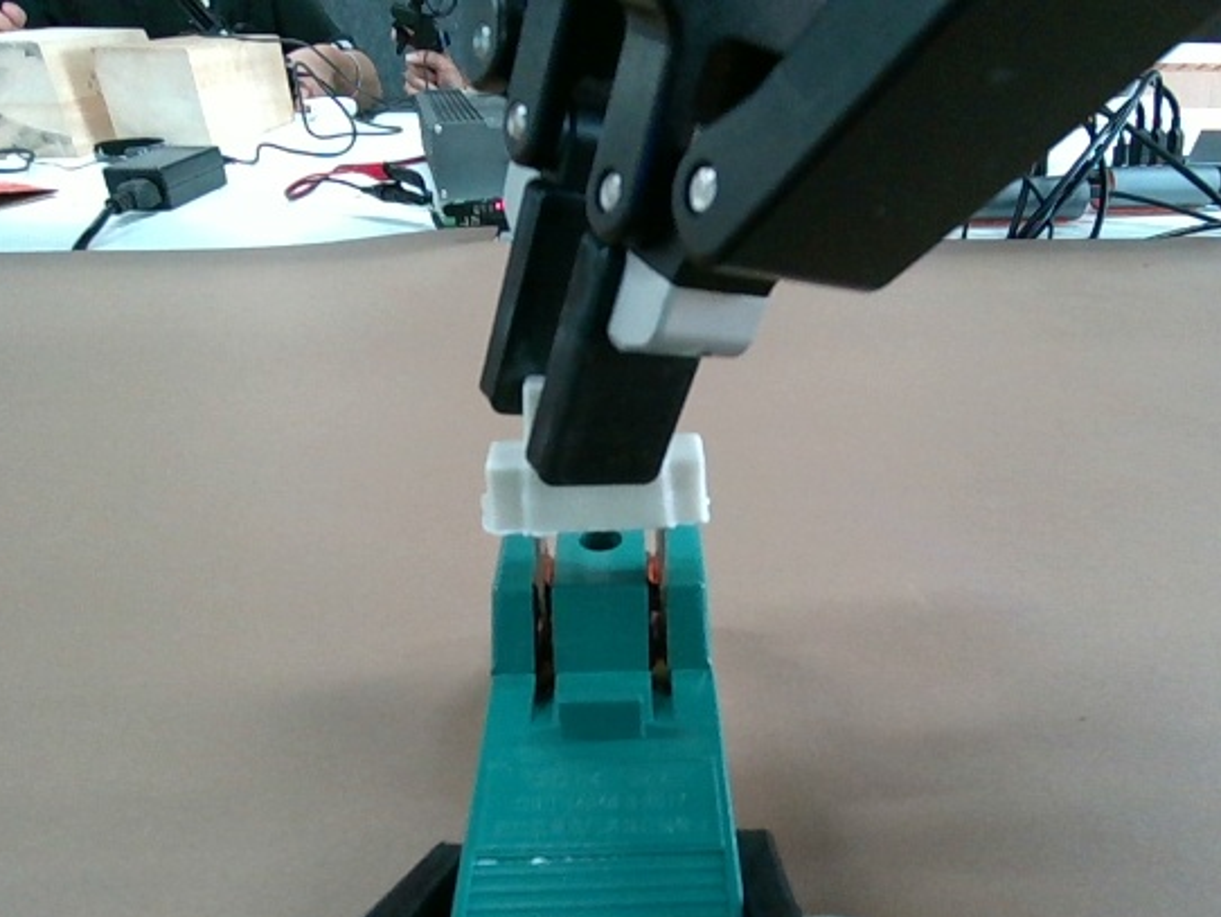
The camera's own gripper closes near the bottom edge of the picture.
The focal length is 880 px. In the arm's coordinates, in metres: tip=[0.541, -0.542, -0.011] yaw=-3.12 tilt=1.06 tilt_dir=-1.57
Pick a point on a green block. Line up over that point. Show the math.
Green block: pixel (598, 902)
Spot straight below the gripper: (601, 880)
Gap right in the image ≈ 0.001 m
Gap up in the image ≈ -0.029 m
Image right, in the arm's axes = (cos(yaw), sin(yaw)) = (cos(-3.12), sin(-3.12)) = (-1.000, -0.022)
Image up, in the arm's axes = (-sin(yaw), cos(yaw)) = (0.022, -1.000)
Move = gap right × image right + gap up × image up = 0.001 × (-1.000, -0.022) + (-0.029) × (0.022, -1.000) = (-0.002, 0.029) m
Goal = tip + move = (0.541, -0.542) + (-0.002, 0.029) = (0.539, -0.513) m
Distance to move = √((-0.002)² + 0.029²) = 0.029 m
Lined up already (within 0.02 m)? 0.029 ≥ 0.02, so no
